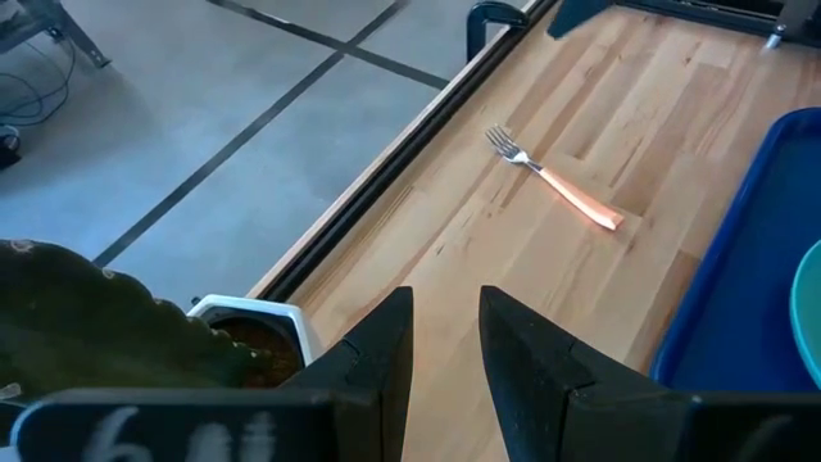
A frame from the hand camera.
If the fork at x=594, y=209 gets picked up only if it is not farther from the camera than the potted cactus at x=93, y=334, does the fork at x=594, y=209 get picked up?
no
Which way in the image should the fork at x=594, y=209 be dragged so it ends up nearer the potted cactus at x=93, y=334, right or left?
left
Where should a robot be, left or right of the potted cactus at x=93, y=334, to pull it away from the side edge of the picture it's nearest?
right
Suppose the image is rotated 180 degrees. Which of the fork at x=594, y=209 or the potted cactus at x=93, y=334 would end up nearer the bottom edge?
the fork
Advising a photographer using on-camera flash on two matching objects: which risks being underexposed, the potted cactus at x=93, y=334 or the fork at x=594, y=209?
the fork
